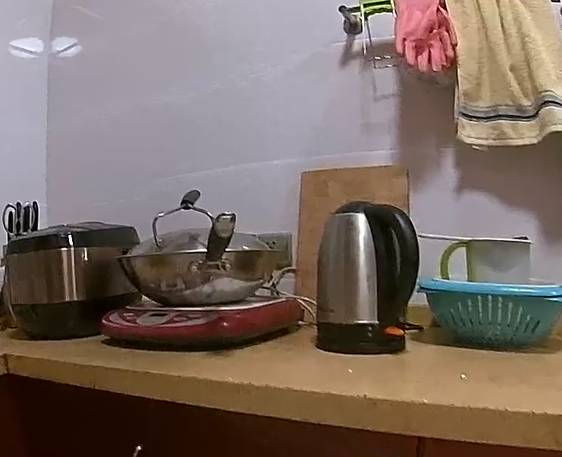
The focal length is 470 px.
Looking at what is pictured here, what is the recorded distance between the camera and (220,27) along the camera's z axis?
4.171 feet

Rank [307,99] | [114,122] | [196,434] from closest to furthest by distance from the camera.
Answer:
[196,434] → [307,99] → [114,122]

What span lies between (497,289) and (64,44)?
1.63 metres

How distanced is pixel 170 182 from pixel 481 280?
2.857ft

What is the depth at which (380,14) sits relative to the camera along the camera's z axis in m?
1.04

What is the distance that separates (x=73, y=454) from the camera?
0.66m

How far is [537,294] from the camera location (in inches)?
25.65

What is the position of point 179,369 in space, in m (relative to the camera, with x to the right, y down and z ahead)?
(-0.136, 0.190, 0.606)

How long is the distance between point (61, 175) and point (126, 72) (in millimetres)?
427

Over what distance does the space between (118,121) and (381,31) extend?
83.2 centimetres

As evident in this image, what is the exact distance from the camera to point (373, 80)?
1088 millimetres

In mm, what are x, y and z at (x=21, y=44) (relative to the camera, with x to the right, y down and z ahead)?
(-899, -746, 1472)

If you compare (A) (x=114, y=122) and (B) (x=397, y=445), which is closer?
(B) (x=397, y=445)

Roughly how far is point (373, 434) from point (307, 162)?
77.2cm

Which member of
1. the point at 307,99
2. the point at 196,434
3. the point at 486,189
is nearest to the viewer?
the point at 196,434

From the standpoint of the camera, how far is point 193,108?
1289 mm

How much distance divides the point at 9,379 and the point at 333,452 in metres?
0.62

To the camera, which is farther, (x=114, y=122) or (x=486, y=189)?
(x=114, y=122)

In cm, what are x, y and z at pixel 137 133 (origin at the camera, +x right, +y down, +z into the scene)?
(-41.9, -30.1, 136.9)

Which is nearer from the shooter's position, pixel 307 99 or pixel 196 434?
pixel 196 434

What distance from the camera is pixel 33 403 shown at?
2.322 feet

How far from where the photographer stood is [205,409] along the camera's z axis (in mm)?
562

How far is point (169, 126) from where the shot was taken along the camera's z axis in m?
1.32
